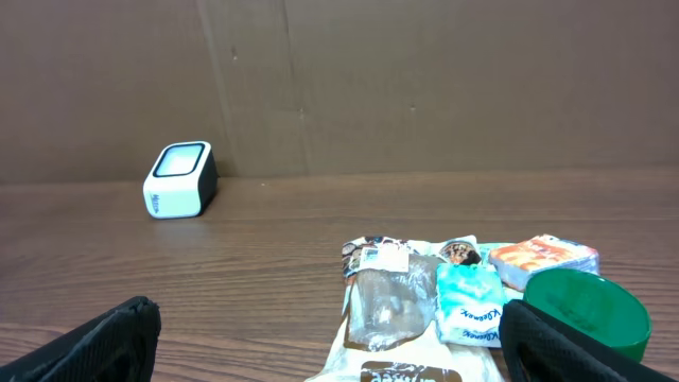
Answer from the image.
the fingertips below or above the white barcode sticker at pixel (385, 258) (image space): below
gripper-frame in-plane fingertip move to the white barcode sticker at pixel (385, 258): 48 mm to the right, 137 mm down
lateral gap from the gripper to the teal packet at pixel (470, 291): 106 mm to the right
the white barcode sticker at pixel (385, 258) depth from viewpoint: 349 mm
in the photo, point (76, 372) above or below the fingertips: below
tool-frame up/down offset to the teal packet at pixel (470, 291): 117 mm down
